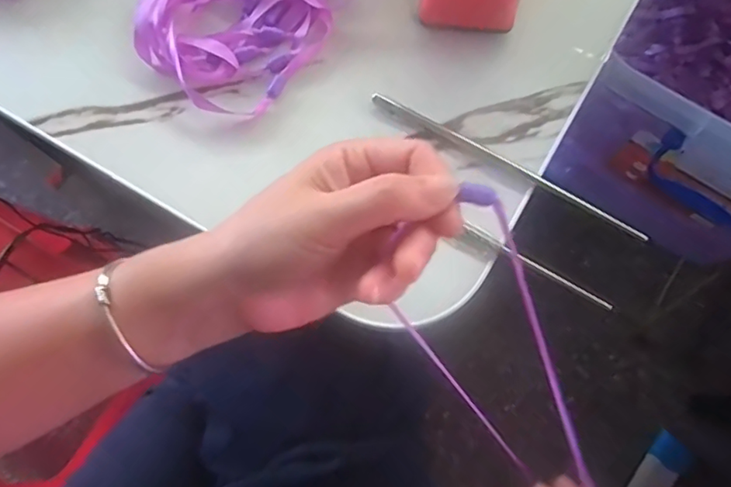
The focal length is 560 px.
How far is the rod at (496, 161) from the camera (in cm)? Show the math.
Endpoints: (371, 97), (647, 235)
Physical span ≈ 19.0 cm
Span in the image = √((647 − 371)² + (235 − 97)²) = 309 px
Depth = focal length × physical span ÷ span in the image = 560 × 19.0 ÷ 309 = 34.4 cm
